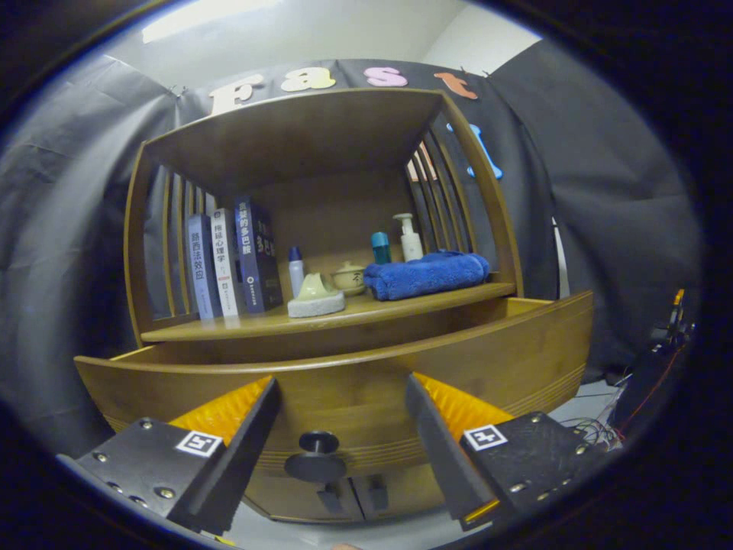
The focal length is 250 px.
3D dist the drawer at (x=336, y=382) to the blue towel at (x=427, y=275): 231 millimeters
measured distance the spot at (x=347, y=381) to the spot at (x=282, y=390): 43 millimeters
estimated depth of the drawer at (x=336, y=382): 141 millimeters
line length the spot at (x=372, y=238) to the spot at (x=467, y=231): 217 millimeters
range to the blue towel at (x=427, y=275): 334 millimeters
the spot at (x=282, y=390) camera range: 135 millimeters
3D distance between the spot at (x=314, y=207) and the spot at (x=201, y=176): 304 millimeters
